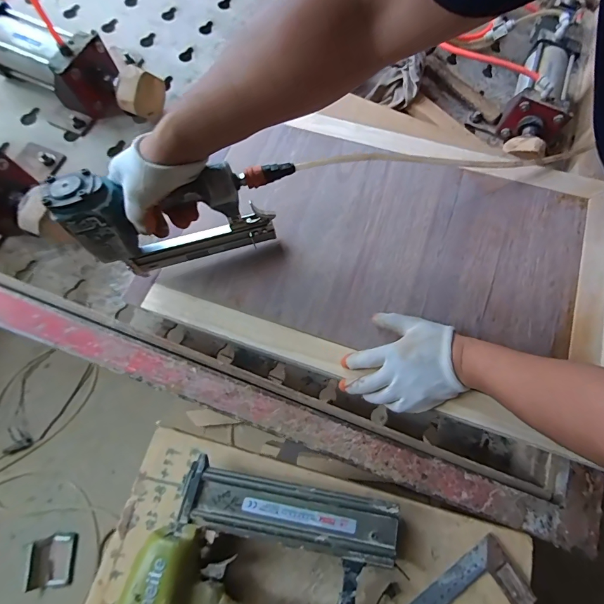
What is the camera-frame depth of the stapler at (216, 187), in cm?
46.3
